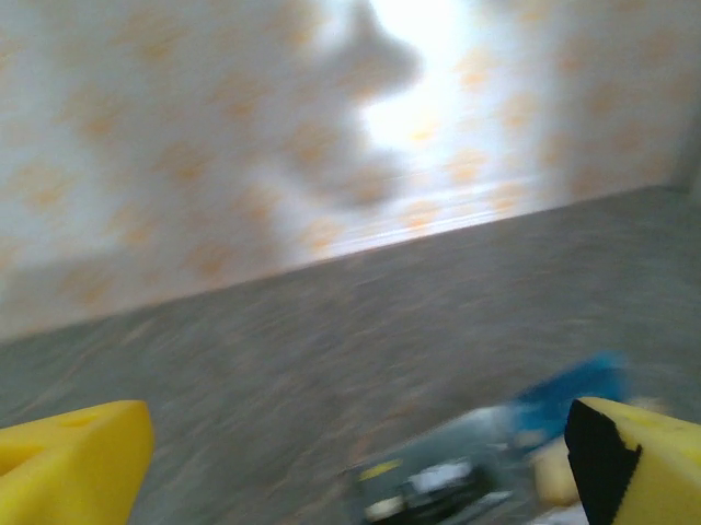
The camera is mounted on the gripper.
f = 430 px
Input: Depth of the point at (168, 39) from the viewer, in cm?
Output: Maybe 41.1 cm.
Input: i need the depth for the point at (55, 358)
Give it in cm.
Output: Estimated at 45.6 cm.
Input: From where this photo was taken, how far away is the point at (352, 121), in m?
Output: Its depth is about 0.509 m.
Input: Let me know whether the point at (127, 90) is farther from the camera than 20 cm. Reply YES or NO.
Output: YES
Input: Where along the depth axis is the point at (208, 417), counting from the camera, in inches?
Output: Somewhere near 15.1 in.
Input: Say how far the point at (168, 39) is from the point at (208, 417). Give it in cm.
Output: About 35.7 cm.
